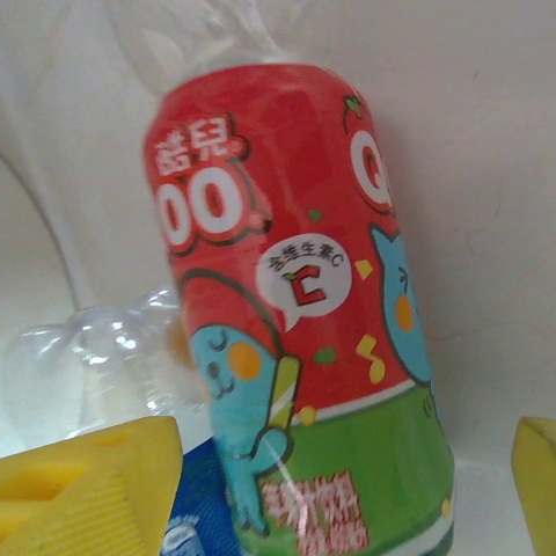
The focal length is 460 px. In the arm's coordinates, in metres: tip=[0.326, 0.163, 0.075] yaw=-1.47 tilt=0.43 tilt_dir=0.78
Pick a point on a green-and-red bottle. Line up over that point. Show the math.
Green-and-red bottle: pixel (302, 326)
Spot straight below the gripper: (352, 431)
Gap right in the picture ≈ -0.011 m
Gap up in the picture ≈ 0.023 m
Picture right, in the arm's axes = (cos(yaw), sin(yaw)) = (cos(-1.47), sin(-1.47)) = (0.101, -0.995)
Picture up, in the arm's axes = (-sin(yaw), cos(yaw)) = (0.995, 0.101)
Move = gap right × picture right + gap up × picture up = -0.011 × (0.101, -0.995) + 0.023 × (0.995, 0.101) = (0.022, 0.013) m
New position = tip + move = (0.326, 0.163) + (0.022, 0.013) = (0.348, 0.176) m
Length of the move = √(0.022² + 0.013²) = 0.026 m
Lined up already (within 0.02 m)? 0.026 ≥ 0.02, so no
